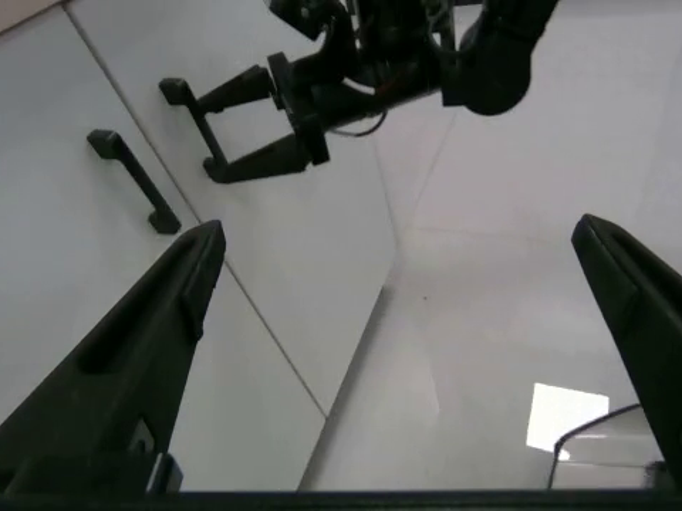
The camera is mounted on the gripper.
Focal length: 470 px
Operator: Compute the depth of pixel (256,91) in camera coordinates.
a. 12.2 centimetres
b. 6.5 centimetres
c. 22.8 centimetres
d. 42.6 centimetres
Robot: d
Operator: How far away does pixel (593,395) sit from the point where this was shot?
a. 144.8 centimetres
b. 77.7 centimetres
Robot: b
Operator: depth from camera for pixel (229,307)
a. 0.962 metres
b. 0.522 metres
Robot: b
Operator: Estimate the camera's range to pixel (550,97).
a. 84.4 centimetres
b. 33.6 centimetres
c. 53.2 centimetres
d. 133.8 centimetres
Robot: d
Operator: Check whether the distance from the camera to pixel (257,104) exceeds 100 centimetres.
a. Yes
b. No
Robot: b
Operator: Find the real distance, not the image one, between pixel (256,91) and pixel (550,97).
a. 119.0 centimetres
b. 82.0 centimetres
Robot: a
